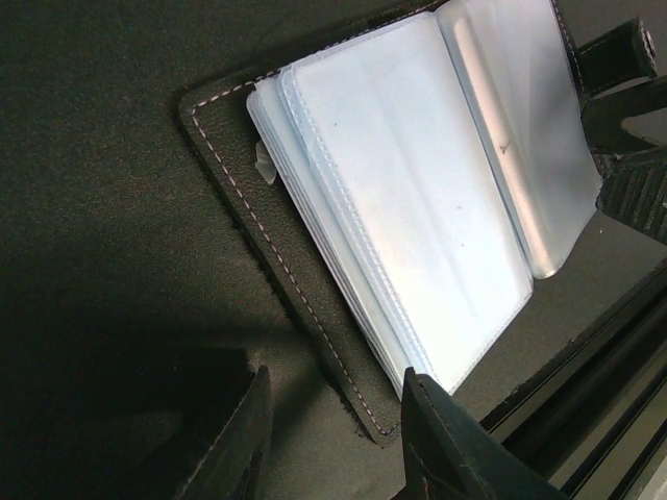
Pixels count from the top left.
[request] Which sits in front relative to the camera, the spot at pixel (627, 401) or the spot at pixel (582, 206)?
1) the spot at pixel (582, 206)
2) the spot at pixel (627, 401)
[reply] 1
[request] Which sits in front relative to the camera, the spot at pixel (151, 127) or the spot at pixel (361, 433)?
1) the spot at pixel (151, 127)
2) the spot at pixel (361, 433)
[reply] 1
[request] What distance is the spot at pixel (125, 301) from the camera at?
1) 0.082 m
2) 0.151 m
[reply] 1
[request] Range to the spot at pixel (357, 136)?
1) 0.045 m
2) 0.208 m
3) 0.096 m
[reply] 3
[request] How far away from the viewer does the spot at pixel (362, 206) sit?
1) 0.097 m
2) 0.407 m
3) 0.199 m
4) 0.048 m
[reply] 1
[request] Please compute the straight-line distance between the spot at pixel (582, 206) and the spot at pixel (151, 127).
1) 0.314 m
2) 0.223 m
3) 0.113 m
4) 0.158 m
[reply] 4
